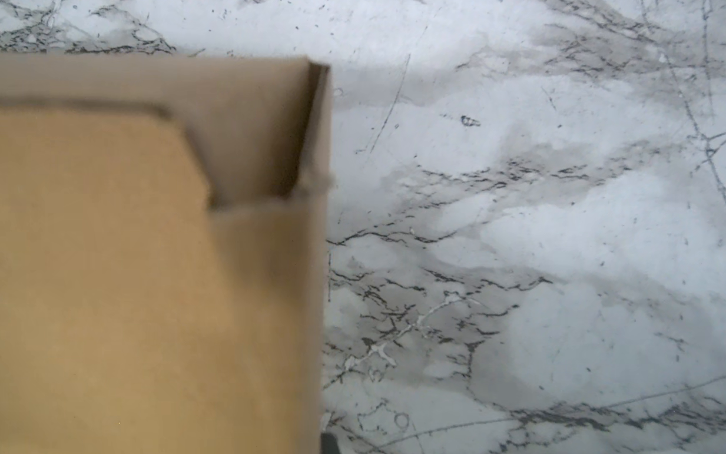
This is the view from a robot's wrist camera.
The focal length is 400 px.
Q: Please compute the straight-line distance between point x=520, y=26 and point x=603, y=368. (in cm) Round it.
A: ~15 cm.
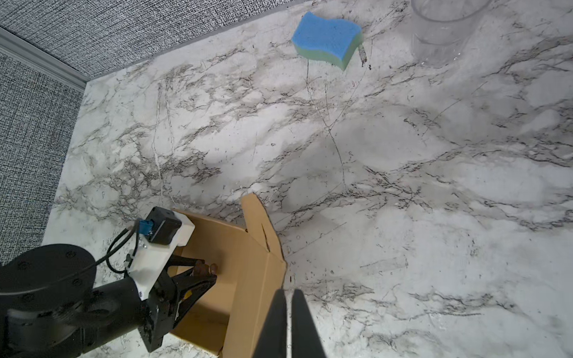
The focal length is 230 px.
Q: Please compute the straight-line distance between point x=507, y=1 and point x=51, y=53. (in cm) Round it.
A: ~106 cm.
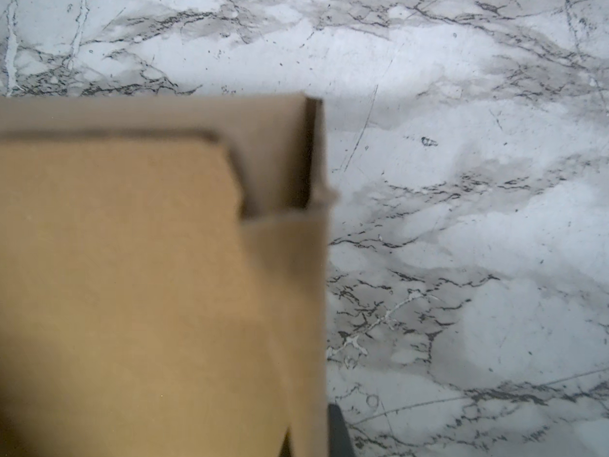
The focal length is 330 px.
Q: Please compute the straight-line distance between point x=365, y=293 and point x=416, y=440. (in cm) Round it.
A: ~6 cm.
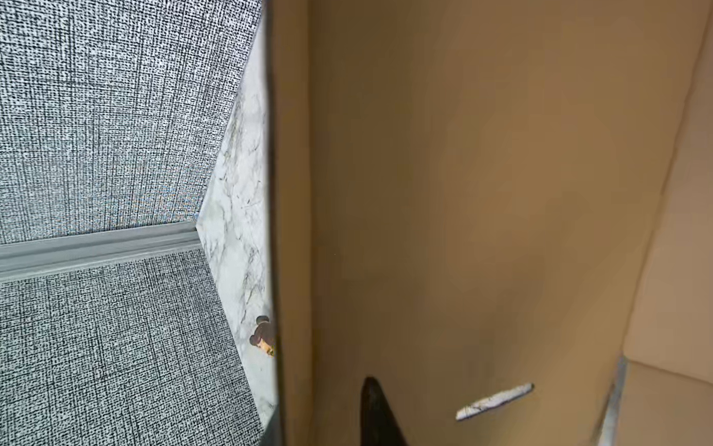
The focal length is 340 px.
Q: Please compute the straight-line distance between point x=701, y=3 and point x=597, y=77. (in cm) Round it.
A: ~6 cm.
